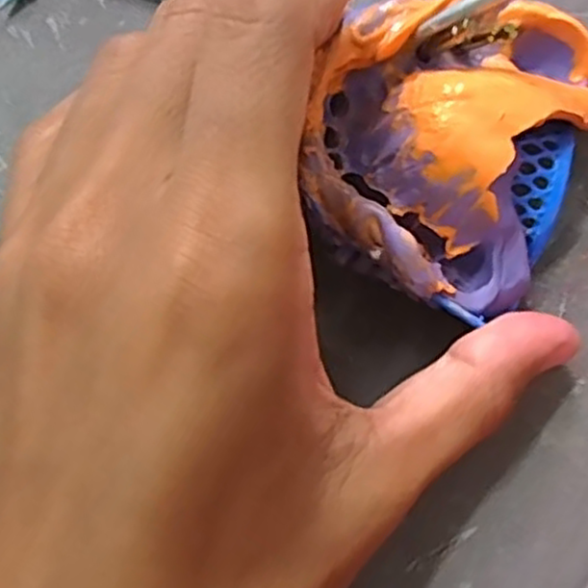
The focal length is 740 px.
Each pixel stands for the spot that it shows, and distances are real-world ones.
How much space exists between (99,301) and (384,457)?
0.060 metres

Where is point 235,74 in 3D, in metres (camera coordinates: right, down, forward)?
(-0.009, -0.033, 0.111)

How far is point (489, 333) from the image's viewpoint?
152mm

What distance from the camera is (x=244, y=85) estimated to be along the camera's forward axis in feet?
0.364

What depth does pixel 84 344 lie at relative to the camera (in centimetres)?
11.4

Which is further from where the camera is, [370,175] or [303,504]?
[370,175]

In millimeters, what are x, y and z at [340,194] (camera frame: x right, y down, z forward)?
(10, -21, 152)

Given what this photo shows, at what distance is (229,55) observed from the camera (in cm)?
11.2

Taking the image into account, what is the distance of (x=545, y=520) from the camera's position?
0.527ft

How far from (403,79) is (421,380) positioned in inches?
2.64

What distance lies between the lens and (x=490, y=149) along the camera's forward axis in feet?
0.490

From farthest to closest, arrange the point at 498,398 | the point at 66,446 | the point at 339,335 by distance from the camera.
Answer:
the point at 339,335 → the point at 498,398 → the point at 66,446

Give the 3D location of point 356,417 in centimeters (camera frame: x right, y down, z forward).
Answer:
(1.2, 2.3, 13.7)

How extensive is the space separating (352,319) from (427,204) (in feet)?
0.111

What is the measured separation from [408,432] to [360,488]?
0.049 feet

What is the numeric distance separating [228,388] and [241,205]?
0.088 feet

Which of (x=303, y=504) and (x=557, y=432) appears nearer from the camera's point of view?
(x=303, y=504)

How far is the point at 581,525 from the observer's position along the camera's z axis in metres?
0.160

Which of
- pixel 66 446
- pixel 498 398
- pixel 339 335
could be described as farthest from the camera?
pixel 339 335

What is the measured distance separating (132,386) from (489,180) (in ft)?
0.274

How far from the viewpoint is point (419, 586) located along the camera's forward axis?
0.525ft

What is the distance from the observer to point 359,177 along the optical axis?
0.161 meters
